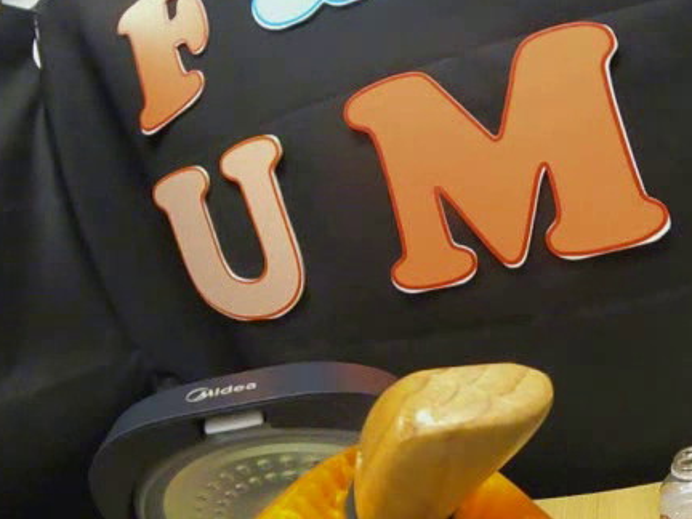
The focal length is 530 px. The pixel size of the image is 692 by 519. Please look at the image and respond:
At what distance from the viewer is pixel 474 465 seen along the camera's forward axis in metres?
0.089

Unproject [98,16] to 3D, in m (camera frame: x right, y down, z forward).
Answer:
(-0.560, -0.578, 0.914)

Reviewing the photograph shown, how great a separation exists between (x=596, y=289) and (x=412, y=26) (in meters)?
0.448

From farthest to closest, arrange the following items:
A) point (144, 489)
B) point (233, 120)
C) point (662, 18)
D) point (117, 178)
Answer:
point (117, 178) → point (233, 120) → point (662, 18) → point (144, 489)

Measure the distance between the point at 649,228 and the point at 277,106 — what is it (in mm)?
540

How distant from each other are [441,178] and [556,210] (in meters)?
0.148

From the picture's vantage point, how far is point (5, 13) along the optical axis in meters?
0.966

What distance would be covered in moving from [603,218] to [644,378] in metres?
0.244

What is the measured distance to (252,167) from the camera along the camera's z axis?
749mm

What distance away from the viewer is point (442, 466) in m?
0.089

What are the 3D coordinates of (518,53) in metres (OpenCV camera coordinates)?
(0.203, -0.277, 0.542)

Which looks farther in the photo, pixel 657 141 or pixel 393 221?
pixel 393 221

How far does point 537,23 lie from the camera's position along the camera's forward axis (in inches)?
20.75

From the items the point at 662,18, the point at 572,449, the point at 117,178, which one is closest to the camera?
the point at 662,18

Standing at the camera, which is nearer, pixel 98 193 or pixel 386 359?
pixel 386 359

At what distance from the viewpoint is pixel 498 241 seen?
60.1 centimetres

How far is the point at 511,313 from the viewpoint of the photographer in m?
0.619

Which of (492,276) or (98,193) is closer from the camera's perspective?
(492,276)

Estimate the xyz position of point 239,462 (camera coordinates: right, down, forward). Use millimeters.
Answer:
(-53, 112, 229)

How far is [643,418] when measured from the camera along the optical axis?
569mm

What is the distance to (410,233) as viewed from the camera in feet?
2.132

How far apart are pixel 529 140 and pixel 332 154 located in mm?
265
